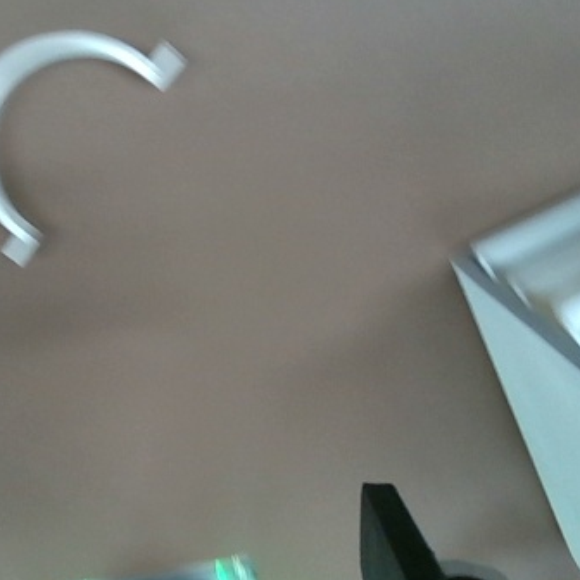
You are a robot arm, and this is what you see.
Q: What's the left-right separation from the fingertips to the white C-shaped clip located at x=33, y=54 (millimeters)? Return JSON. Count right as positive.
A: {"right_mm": -114}
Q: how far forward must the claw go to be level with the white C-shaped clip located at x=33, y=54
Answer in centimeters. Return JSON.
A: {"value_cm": 32.4}
